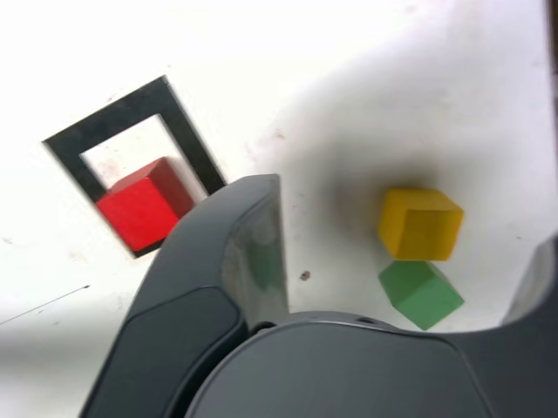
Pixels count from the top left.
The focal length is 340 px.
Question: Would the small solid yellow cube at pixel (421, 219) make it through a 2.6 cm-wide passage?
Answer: no

